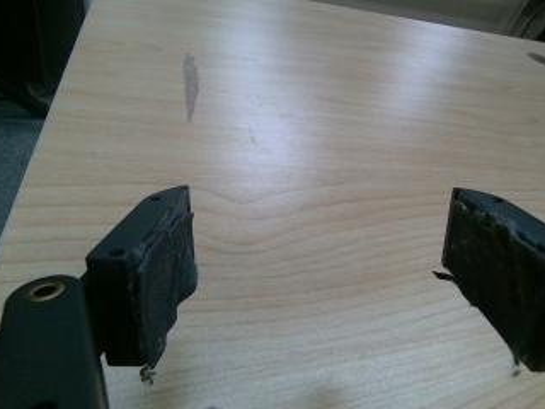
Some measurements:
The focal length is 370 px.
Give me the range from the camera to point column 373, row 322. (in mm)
144
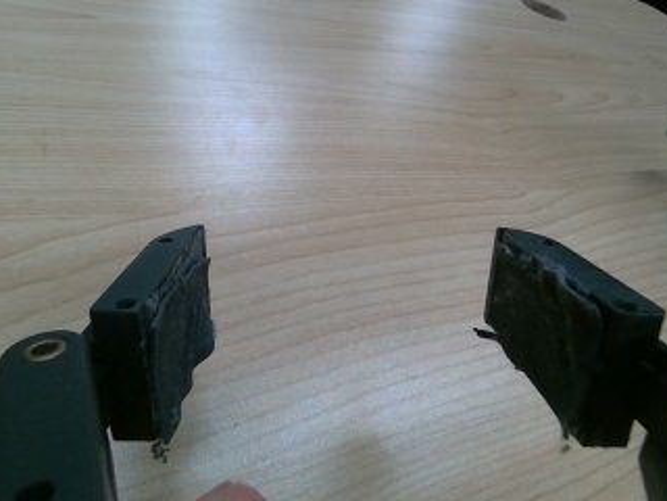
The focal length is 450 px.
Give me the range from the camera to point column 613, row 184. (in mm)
254
